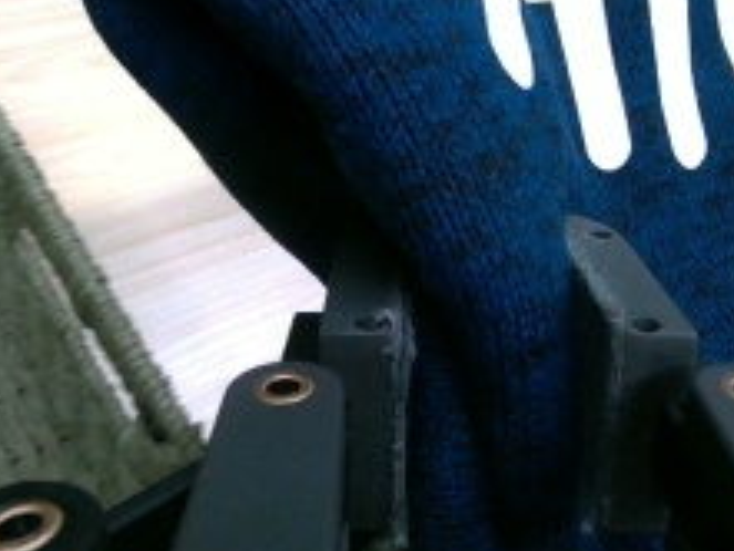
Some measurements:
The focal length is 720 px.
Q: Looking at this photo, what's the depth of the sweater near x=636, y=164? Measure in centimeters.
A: ~12cm
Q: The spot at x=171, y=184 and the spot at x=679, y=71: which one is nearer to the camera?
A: The spot at x=679, y=71
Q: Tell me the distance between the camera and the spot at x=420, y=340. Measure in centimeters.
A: ~9cm
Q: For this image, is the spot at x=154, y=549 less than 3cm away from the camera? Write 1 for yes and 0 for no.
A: 0
